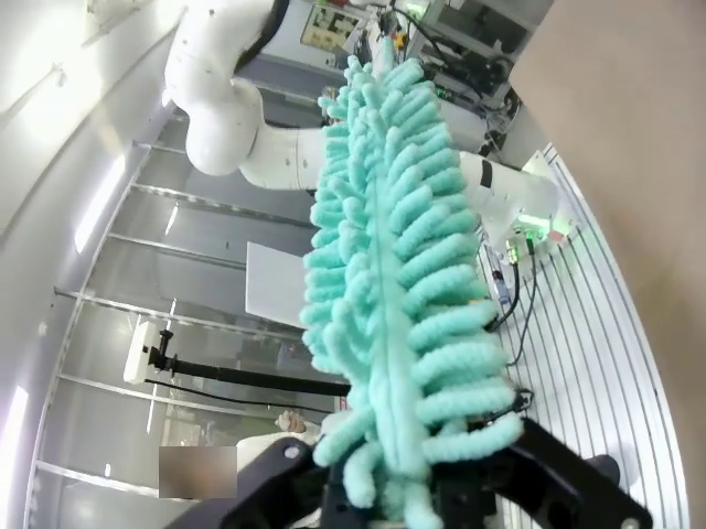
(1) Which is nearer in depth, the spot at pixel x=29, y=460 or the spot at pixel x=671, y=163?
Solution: The spot at pixel x=671, y=163 is closer.
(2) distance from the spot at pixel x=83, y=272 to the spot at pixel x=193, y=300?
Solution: Roughly 0.82 m in a straight line.
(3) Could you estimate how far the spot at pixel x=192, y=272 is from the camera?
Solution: Roughly 2.72 m.
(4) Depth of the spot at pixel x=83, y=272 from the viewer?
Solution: Somewhere near 2.33 m.
